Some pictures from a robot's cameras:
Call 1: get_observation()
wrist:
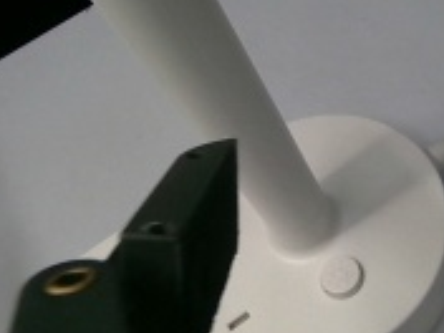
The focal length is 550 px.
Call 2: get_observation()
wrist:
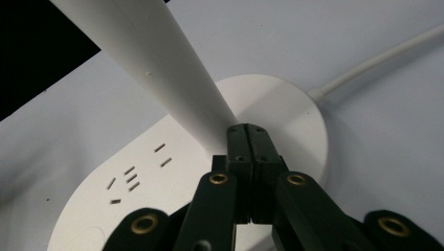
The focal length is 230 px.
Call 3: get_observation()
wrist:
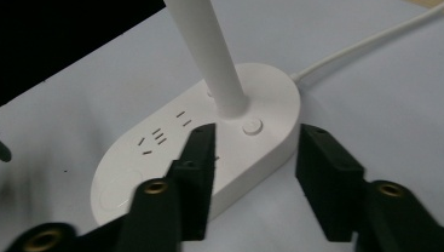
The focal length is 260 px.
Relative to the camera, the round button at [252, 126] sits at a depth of 19 cm.
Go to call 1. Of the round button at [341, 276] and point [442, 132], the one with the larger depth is point [442, 132].
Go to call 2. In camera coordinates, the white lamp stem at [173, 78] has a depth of 7 cm.
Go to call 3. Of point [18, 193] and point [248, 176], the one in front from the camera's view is point [248, 176].
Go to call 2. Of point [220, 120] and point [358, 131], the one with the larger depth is point [358, 131].
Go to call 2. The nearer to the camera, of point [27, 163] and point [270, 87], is point [270, 87].
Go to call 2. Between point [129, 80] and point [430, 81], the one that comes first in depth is point [430, 81].
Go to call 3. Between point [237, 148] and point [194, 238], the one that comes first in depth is point [194, 238].
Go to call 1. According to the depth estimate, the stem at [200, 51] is 12 cm from the camera.
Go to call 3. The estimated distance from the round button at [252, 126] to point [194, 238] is 12 cm.
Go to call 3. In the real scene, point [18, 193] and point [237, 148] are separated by 24 cm, point to point.
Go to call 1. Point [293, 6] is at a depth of 32 cm.
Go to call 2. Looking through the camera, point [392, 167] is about 12 cm away.
